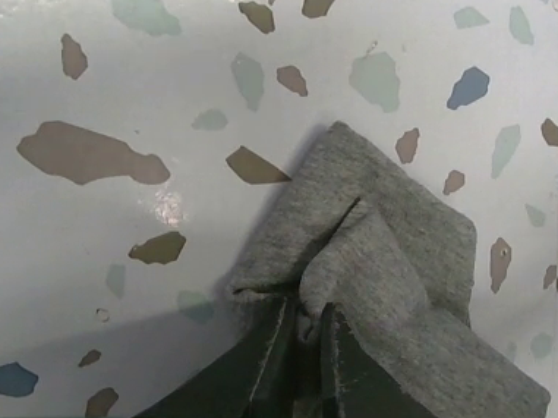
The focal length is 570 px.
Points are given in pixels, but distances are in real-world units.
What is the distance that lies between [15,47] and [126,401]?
0.276 feet

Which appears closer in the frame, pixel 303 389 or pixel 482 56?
pixel 303 389

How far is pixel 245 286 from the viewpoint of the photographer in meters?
0.15

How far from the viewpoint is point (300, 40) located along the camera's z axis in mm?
147

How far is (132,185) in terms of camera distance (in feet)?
0.44

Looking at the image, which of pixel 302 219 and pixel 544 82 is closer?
pixel 302 219

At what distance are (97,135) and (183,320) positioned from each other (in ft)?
0.16

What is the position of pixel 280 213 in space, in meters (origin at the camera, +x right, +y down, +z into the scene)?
(0.001, 0.001, 0.149)

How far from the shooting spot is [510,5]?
0.18 m

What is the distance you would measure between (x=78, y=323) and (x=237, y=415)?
0.06 m

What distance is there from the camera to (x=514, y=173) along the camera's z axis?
7.72 inches

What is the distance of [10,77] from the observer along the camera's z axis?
0.12 meters

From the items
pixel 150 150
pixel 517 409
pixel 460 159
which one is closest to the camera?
pixel 150 150

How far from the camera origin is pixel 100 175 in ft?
0.43

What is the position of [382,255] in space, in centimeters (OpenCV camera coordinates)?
(2.9, 1.3, 15.4)

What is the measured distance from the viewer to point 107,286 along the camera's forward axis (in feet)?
0.45

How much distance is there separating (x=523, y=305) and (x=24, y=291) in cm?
17.5

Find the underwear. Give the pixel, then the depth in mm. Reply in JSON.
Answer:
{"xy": [374, 289], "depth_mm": 151}
